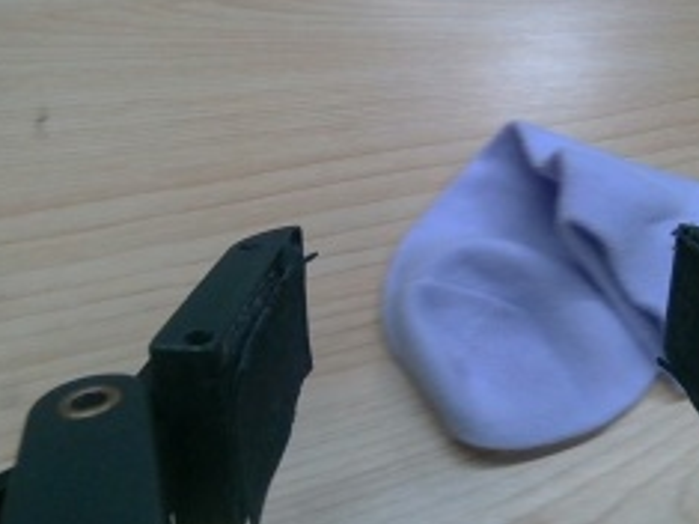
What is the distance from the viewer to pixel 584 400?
0.159 m

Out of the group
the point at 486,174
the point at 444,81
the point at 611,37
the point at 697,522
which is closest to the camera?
the point at 697,522

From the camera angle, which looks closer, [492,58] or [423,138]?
[423,138]

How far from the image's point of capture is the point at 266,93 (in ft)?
0.767

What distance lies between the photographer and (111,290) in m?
0.182

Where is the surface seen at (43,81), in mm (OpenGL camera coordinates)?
(-106, 63, -236)

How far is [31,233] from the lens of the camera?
19.4cm

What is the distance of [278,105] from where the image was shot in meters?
0.230

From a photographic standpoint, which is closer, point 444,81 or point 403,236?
point 403,236

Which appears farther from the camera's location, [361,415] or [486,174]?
[486,174]

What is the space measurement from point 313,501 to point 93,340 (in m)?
0.070

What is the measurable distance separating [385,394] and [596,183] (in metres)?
0.078

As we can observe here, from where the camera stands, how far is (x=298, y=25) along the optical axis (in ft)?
0.859

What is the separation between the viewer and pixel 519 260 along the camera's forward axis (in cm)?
17.5

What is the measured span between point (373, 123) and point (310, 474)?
123 mm

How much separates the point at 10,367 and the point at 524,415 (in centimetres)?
12.6

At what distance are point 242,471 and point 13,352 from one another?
0.393ft

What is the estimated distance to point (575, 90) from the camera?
0.240m

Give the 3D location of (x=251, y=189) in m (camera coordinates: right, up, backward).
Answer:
(-0.030, 0.023, -0.205)

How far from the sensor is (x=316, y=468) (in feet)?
0.498

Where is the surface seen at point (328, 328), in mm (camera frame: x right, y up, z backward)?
(-5, -18, -175)

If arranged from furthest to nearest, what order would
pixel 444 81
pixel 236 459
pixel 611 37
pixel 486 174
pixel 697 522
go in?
pixel 611 37, pixel 444 81, pixel 486 174, pixel 697 522, pixel 236 459

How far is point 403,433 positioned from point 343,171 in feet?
0.296
